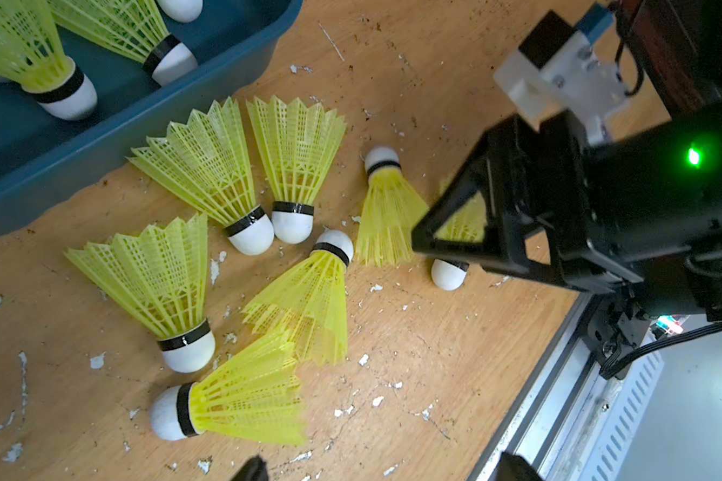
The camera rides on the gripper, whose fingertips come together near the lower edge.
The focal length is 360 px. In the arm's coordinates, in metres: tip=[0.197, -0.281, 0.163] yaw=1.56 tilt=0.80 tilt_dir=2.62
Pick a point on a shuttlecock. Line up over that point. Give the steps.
Shuttlecock: pixel (147, 269)
Where the gripper would land: (276, 405)
Offset right in the image: about -0.068 m
Offset up in the image: about 0.065 m
Image right, in the arm's axes = (cos(yaw), sin(yaw)) = (cos(1.56), sin(1.56)) = (0.011, 1.000)
Image up, in the arm's axes = (-sin(yaw), cos(yaw)) = (-1.000, 0.011)
Move = offset right * image right + offset up * image up = -0.068 * (0.011, 1.000) + 0.065 * (-1.000, 0.011) = (-0.066, -0.067) m
New position = tip + move = (0.197, -0.281) + (-0.066, -0.067) = (0.131, -0.348) m
Length of the move = sqrt((-0.066)^2 + (-0.067)^2) = 0.094 m
Lined up before moving (within 0.02 m)? 0.094 >= 0.02, so no
